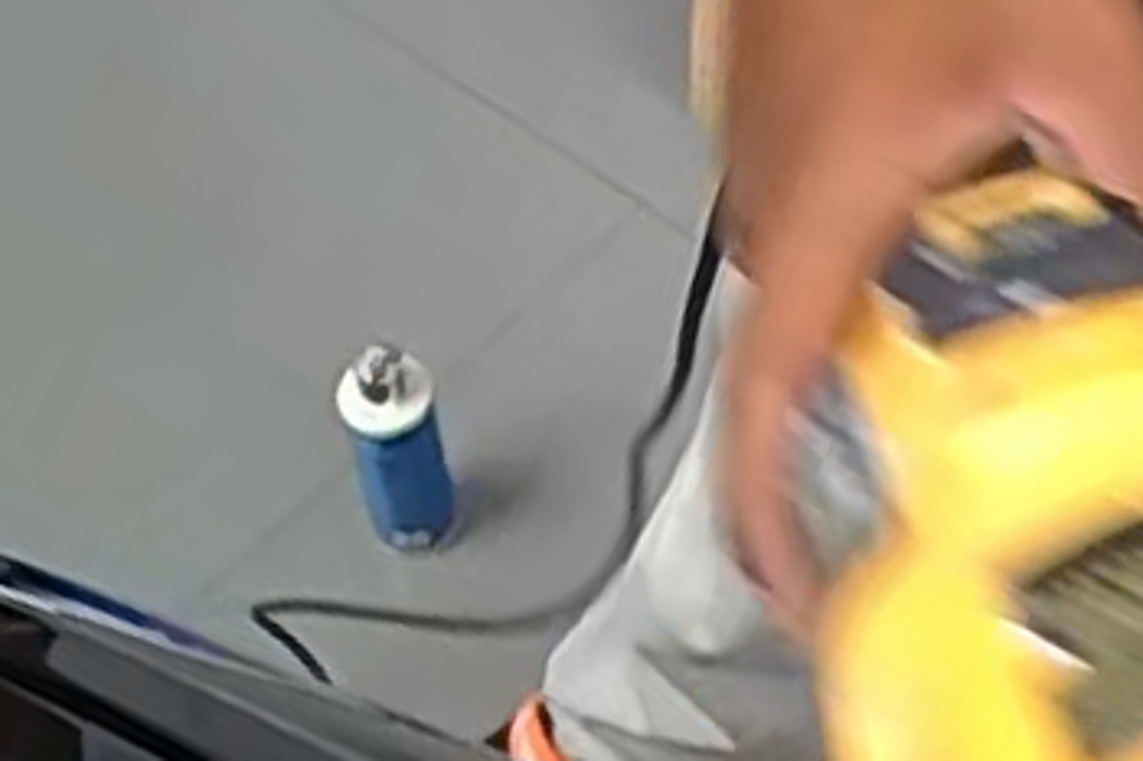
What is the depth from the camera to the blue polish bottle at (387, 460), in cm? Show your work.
Edge pixels: (370, 343), (428, 549)
True size across the view: about 14.5 cm
Apparent size = sqrt((428 - 370)^2 + (549 - 343)^2) = 214 px
Focal length: about 2040 px
Distance = focal length * true size / apparent size = 2040 * 14.5 / 214 = 138.2 cm
